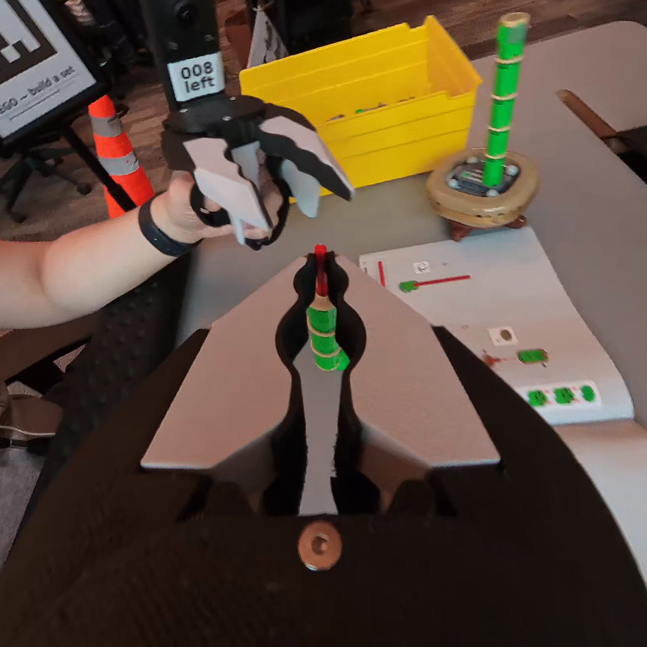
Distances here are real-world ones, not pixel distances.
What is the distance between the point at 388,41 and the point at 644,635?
0.611 m

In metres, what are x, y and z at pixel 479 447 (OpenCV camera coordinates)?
(0.028, 0.022, 0.069)

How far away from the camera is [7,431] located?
14.44 inches

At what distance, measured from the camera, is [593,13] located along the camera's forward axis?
1.871 metres

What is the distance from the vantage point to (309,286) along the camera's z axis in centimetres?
12.0

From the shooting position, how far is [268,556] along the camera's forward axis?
5.2cm

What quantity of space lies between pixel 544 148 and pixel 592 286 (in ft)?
0.676

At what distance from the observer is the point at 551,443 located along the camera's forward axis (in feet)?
0.228

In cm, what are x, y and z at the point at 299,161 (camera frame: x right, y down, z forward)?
(-1.5, -10.5, 22.6)

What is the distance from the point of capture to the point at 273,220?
0.978ft

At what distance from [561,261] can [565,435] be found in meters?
0.163

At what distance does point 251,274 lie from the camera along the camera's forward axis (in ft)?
1.384

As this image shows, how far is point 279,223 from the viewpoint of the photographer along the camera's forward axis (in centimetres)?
31.6

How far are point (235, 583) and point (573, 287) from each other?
0.360m

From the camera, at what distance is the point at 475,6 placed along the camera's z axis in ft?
7.419

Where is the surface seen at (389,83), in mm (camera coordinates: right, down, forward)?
(100, -364, 518)

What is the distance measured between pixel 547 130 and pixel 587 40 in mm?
246

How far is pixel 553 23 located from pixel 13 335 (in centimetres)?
281.8
